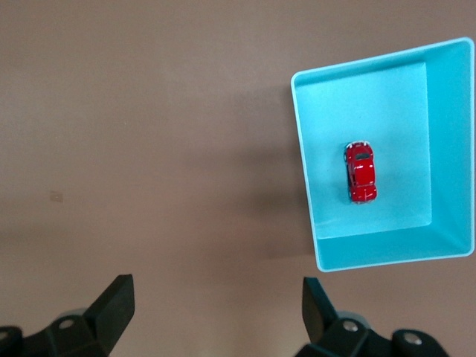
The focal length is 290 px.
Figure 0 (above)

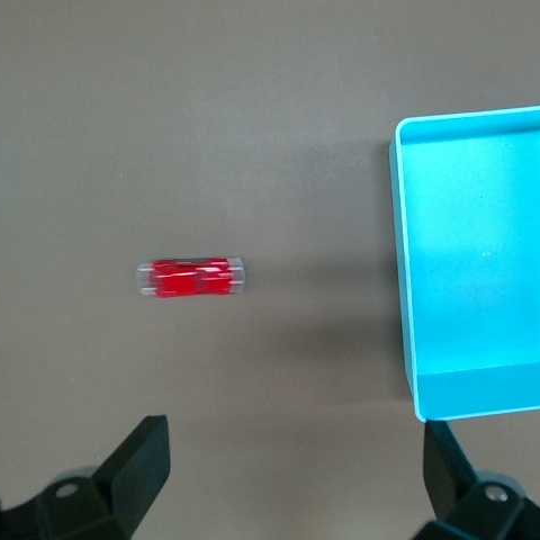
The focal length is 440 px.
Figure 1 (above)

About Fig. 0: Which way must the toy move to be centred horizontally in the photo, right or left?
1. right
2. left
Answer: 2
